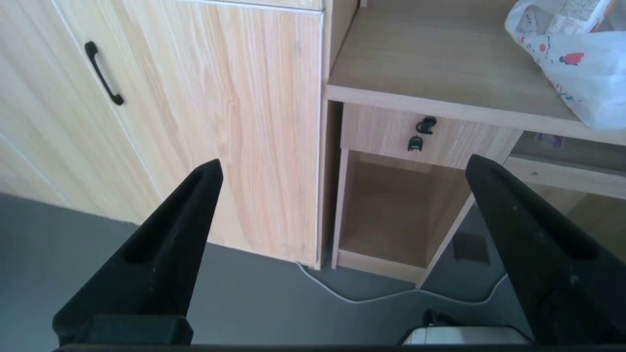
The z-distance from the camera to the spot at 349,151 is 61.6 centimetres.
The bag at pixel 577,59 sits 41.7 centimetres from the camera.
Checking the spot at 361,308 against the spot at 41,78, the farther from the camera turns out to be the spot at 361,308.
